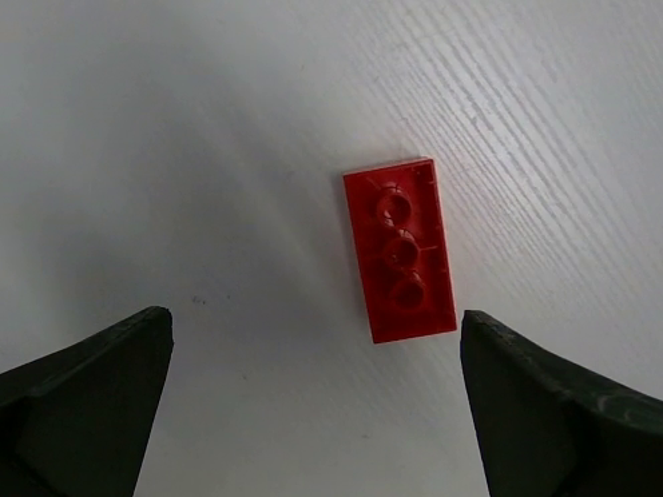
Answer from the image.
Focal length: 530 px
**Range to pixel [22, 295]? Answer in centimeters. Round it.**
About 22 cm

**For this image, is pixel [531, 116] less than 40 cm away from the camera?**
Yes

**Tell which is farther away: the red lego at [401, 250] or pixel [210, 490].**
Pixel [210, 490]

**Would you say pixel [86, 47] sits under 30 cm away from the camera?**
Yes

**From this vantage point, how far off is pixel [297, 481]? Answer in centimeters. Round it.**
About 24 cm

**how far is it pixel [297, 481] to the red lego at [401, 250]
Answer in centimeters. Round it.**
About 12 cm

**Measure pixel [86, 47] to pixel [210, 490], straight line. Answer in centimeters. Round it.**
About 20 cm

